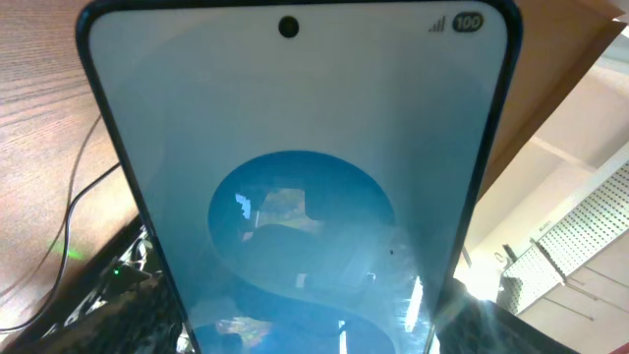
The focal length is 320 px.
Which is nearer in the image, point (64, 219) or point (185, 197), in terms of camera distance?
point (185, 197)

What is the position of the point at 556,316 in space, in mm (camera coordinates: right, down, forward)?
(1681, 964, 2197)

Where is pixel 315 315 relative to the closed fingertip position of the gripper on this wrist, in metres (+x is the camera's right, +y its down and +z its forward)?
(0.001, 0.007, -0.002)

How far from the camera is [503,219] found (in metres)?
2.661

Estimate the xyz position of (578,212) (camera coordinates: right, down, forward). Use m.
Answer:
(1.905, 0.256, 2.285)

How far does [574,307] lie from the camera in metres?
2.164

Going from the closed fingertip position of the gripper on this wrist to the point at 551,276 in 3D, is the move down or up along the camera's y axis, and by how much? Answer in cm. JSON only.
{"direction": "down", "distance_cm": 65.0}

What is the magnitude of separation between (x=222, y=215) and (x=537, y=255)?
2.886 m

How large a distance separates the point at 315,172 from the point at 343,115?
1.5 cm

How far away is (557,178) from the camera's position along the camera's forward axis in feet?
8.047

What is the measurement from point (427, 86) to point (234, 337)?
90 millimetres

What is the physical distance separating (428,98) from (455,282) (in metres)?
0.054

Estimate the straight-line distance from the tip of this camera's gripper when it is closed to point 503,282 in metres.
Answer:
2.885

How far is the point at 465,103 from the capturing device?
0.063 m

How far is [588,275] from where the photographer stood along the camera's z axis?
2.116 meters

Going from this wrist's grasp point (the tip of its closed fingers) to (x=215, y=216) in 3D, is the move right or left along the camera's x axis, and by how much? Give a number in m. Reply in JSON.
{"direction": "left", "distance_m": 0.023}

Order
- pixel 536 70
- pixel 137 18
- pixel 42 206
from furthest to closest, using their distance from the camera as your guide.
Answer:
1. pixel 536 70
2. pixel 42 206
3. pixel 137 18

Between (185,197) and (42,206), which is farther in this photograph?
(42,206)

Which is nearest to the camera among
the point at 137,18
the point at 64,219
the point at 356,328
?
the point at 137,18

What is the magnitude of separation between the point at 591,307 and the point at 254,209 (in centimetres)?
293.6

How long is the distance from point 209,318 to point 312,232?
0.145ft

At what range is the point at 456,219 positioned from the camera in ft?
0.246

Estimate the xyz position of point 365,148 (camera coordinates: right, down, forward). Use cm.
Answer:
(1.1, -0.6, 6.9)

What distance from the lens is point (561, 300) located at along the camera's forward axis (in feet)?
7.079

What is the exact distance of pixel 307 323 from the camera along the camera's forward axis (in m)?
0.095

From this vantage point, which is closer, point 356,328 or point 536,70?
point 356,328

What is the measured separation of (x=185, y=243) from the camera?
0.082 metres
